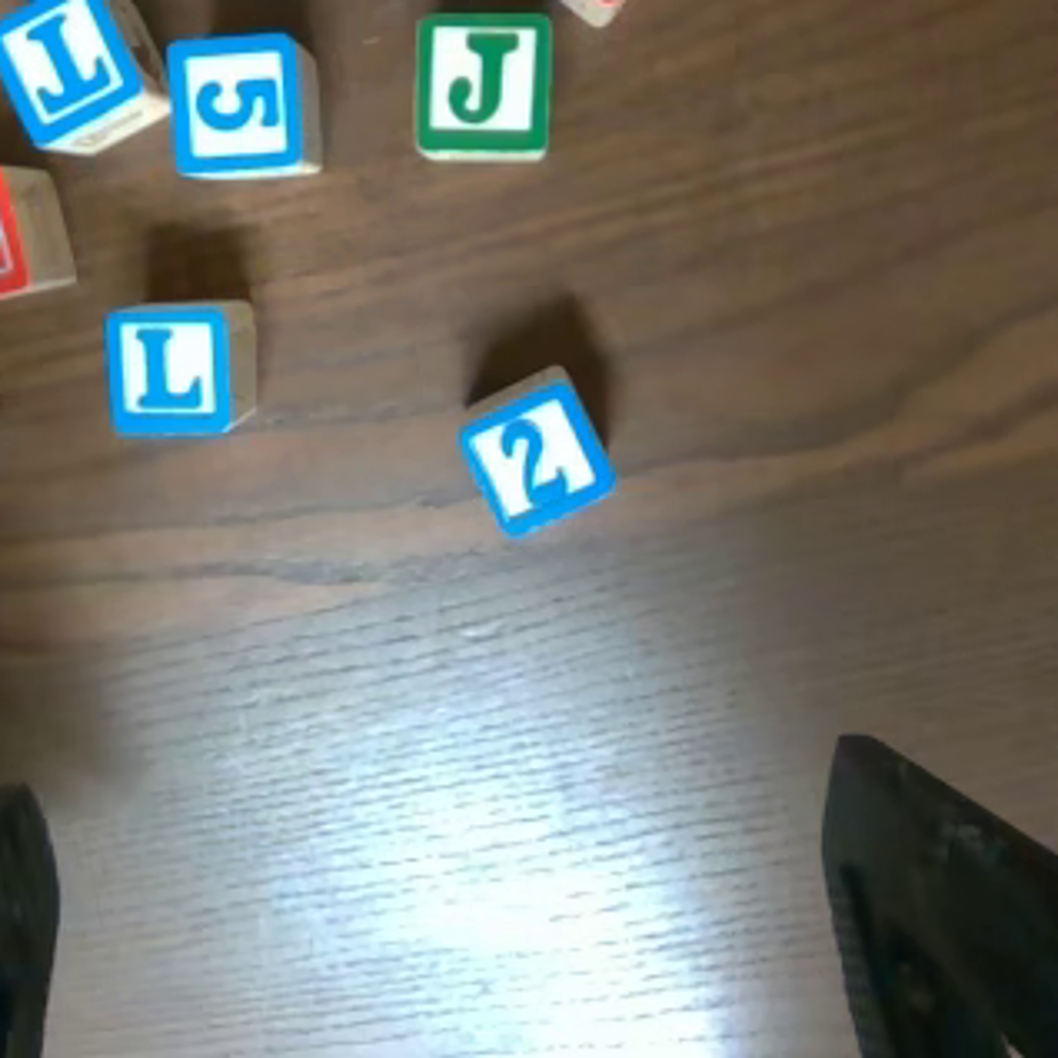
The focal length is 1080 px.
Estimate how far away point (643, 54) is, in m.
0.267
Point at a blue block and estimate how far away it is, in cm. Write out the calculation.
Location: (530, 444)
Edge pixels: (506, 398), (564, 514)
Apparent span = √((564 − 506)² + (514 − 398)²) = 130 px
Physical span ≈ 3.1 cm
Distance from the camera = focal length × physical span ÷ apparent span = 1080 × 3.1 ÷ 130 = 25.8 cm
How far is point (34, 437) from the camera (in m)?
0.302
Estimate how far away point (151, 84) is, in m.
0.258
